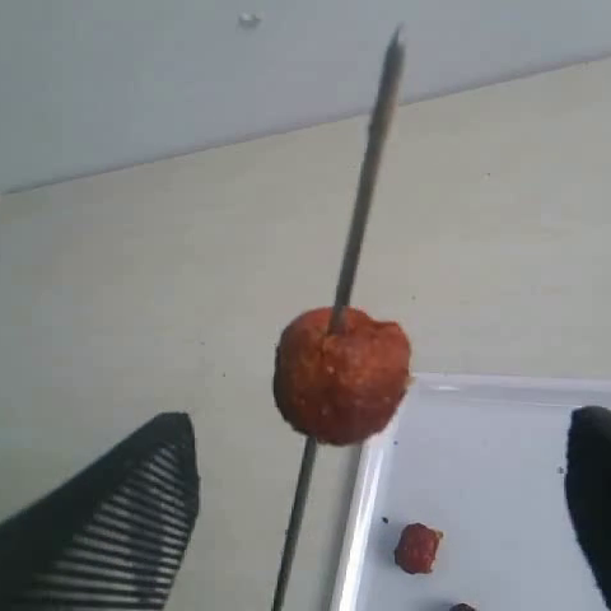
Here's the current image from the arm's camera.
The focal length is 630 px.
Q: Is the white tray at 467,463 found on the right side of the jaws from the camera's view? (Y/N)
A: Y
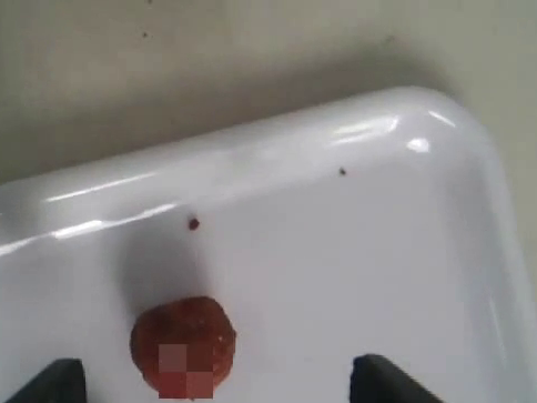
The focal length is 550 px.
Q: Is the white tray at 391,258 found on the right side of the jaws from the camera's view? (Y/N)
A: Y
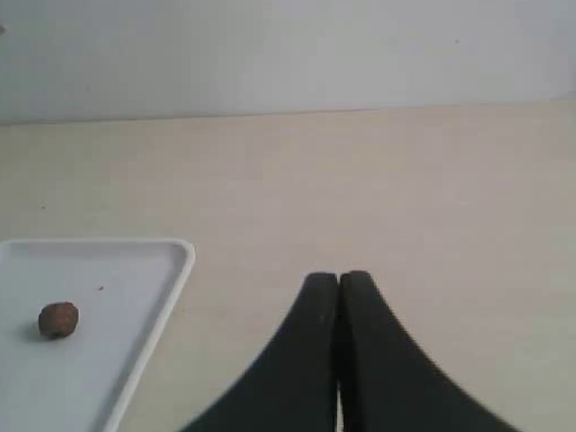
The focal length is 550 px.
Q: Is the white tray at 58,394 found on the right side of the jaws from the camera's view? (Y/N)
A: N
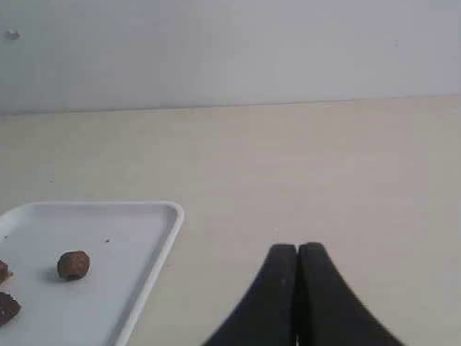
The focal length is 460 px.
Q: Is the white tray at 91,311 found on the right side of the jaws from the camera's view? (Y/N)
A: N
